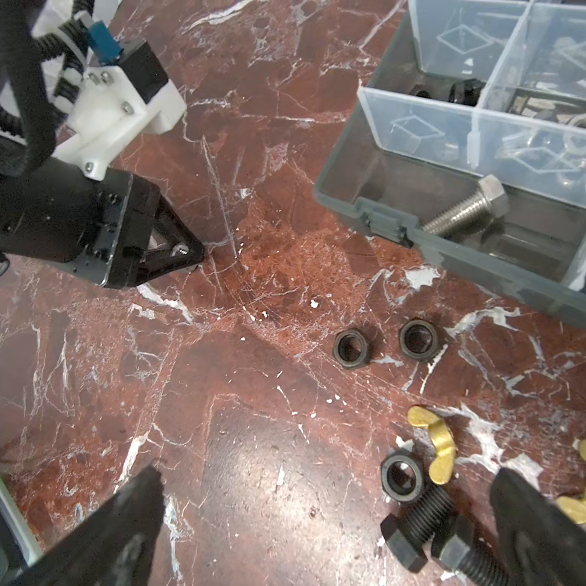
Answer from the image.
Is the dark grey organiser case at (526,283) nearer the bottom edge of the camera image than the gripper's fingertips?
no

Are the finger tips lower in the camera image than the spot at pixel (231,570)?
no

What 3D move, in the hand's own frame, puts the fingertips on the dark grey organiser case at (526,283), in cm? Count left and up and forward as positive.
[-9.8, 2.2, 7.9]

